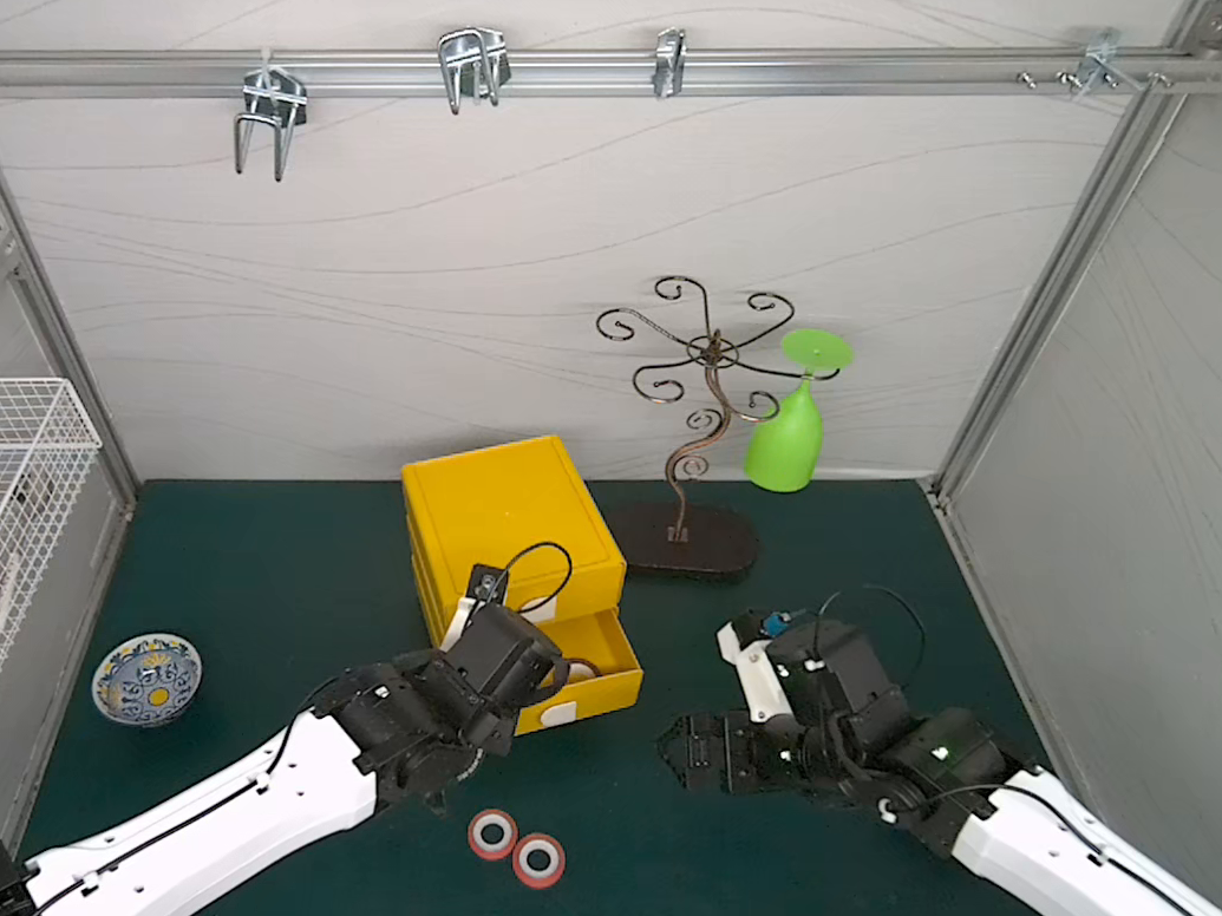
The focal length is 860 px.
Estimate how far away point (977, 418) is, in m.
1.16
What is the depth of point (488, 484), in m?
0.94
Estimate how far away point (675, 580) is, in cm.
114.8
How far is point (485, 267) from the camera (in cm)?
100.9
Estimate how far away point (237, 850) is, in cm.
46.1
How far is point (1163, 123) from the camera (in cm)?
86.6
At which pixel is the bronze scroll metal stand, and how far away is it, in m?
(673, 535), 1.154 m
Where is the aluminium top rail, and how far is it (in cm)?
(1023, 71), 80.4 cm
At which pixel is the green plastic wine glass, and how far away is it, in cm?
(784, 436), 96.6 cm
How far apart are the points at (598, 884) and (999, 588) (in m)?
0.70
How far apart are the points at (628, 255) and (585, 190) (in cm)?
10.0
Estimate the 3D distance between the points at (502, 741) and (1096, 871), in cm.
40.0
